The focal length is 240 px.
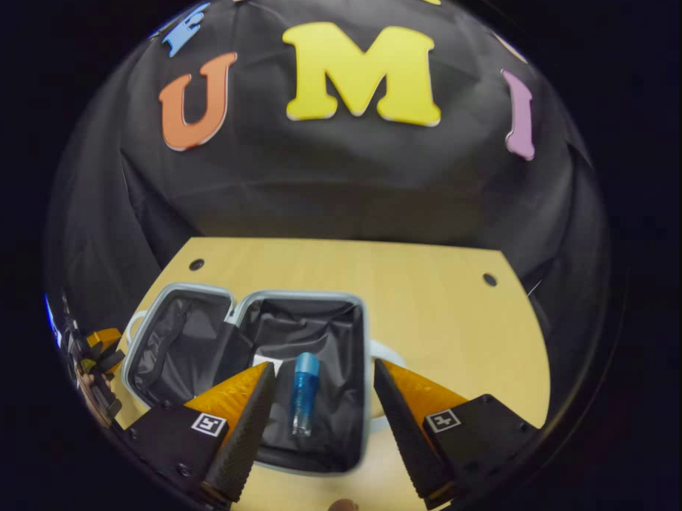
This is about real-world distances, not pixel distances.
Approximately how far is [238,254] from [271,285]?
0.566 ft

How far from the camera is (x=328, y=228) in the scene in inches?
26.84

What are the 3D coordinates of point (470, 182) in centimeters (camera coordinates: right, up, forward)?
(35.5, 22.7, 52.7)

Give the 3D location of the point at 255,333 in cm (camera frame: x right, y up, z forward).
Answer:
(-15.3, -16.2, 37.5)

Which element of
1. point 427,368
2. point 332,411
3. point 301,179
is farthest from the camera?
point 301,179

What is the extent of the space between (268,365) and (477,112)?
685mm

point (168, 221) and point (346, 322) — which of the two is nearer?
point (346, 322)

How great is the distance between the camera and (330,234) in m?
0.70

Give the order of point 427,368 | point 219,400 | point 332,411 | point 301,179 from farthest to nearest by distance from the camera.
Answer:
1. point 301,179
2. point 427,368
3. point 332,411
4. point 219,400

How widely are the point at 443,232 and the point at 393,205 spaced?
190 millimetres

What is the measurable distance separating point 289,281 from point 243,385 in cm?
41.5

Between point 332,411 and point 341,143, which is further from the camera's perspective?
point 341,143

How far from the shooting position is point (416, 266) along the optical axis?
22.69 inches

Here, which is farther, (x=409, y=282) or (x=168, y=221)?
(x=168, y=221)

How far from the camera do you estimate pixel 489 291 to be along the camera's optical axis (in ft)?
1.62

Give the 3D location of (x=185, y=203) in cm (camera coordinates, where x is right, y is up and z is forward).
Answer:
(-54.3, 21.3, 65.8)

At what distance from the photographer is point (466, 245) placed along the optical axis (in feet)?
2.20

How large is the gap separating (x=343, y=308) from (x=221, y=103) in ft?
2.22

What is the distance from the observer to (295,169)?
0.57 meters

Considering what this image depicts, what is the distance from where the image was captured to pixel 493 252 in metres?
0.63

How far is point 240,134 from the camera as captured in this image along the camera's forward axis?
0.51m

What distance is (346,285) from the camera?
52.2 centimetres

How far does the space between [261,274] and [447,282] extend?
455 millimetres
